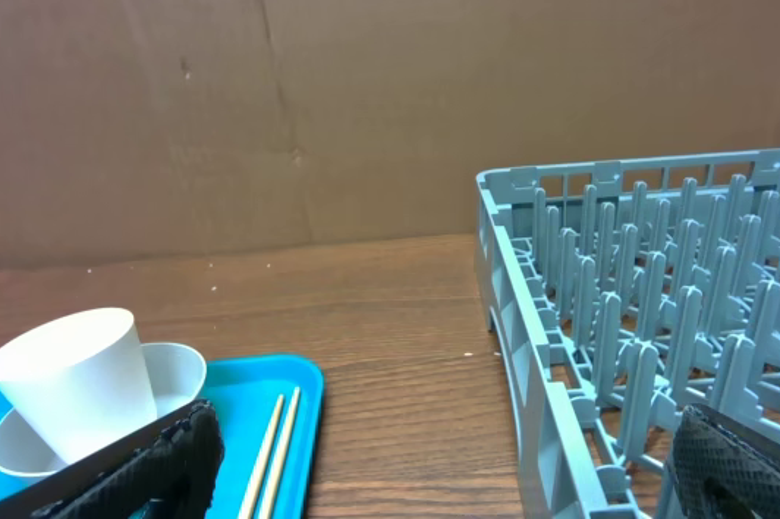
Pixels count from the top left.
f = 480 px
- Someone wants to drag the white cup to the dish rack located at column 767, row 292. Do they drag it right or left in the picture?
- Right.
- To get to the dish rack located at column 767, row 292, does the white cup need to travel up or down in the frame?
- Up.
